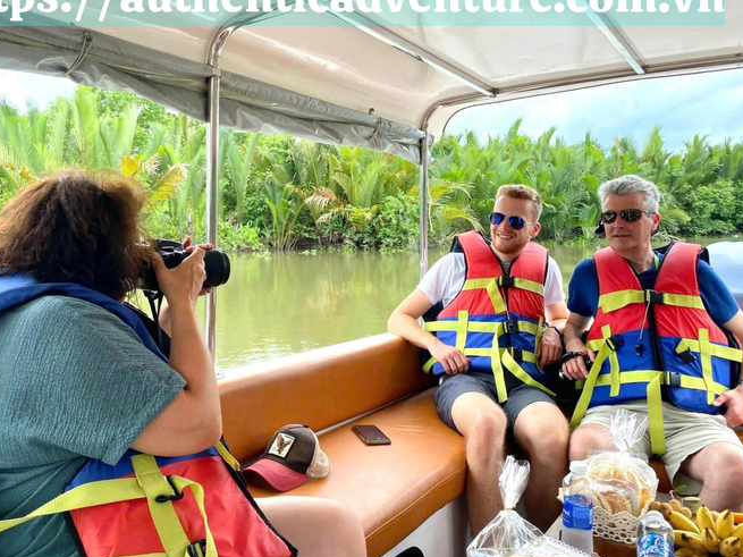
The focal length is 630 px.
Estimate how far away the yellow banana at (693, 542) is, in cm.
158.6
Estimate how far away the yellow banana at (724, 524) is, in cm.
157.0
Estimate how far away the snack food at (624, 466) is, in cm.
181.5
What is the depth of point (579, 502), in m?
1.579
